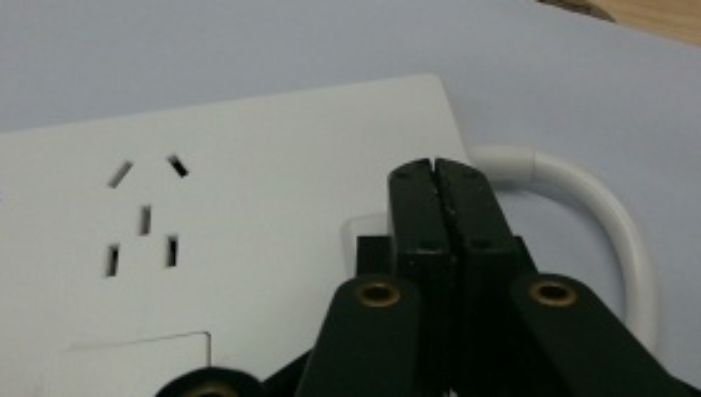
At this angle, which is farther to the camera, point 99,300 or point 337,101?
point 337,101

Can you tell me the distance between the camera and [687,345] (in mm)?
125

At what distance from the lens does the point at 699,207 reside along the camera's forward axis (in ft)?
0.474

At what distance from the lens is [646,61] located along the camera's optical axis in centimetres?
17.6

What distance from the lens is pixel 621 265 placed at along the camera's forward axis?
0.133 metres

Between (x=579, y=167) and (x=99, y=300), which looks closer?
(x=99, y=300)

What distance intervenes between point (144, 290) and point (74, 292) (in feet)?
0.047

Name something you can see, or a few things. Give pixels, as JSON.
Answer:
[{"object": "white cable", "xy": [621, 222]}]

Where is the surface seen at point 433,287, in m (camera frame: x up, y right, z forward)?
(-0.012, 0.012, 0.077)

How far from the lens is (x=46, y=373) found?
10.6 cm

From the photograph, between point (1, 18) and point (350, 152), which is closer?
point (350, 152)

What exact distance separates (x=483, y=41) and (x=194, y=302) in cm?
13.1

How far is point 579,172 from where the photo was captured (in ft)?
0.466

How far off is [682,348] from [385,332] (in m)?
0.097

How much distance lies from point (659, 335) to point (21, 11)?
238 millimetres

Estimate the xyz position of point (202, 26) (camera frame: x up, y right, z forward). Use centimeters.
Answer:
(6.3, -5.3, 19.8)

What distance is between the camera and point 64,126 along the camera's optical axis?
141 millimetres

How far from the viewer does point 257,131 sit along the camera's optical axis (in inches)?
5.35
